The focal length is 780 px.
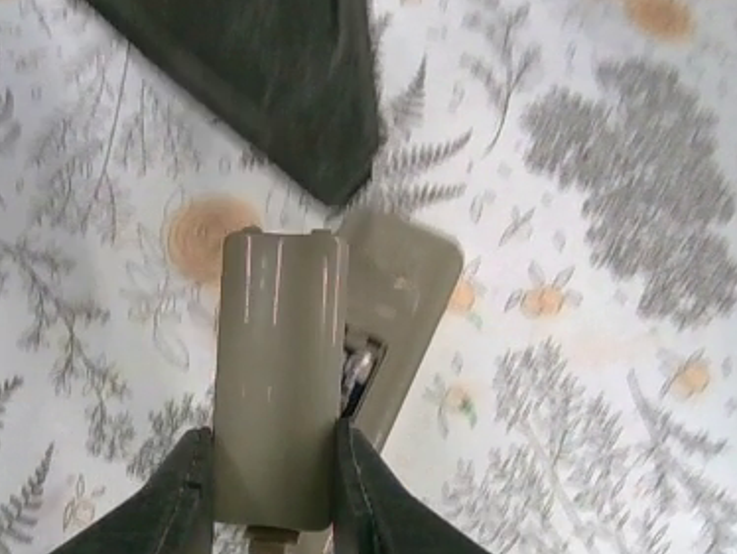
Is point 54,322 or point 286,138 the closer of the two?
point 286,138

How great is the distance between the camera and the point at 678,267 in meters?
0.327

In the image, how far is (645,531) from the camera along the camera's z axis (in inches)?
10.84

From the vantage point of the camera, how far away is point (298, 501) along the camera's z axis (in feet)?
0.466

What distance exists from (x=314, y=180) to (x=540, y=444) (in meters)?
0.206

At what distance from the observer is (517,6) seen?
381 millimetres

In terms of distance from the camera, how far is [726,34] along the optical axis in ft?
1.273

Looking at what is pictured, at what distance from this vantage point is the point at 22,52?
0.337 metres

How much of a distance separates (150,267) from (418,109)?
135 millimetres

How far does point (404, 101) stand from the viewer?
349mm

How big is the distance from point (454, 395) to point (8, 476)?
0.163 meters

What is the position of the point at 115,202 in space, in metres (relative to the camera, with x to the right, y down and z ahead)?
(-0.103, -0.030, 0.308)

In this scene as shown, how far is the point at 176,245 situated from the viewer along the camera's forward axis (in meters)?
0.303

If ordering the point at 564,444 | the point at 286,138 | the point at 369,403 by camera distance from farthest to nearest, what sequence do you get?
the point at 564,444, the point at 369,403, the point at 286,138

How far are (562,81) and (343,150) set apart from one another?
281mm

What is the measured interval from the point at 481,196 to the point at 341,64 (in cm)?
23.3

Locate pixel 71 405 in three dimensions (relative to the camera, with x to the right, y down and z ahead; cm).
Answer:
(-10.7, 4.6, 26.8)

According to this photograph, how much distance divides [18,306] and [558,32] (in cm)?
26.8

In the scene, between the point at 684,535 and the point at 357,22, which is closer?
the point at 357,22

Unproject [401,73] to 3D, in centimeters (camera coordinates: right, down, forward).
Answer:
(1.3, -8.9, 35.5)

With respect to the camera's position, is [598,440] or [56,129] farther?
[56,129]

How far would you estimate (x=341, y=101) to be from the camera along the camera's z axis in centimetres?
10.4

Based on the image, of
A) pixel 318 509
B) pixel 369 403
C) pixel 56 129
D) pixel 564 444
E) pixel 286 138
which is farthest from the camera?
pixel 56 129
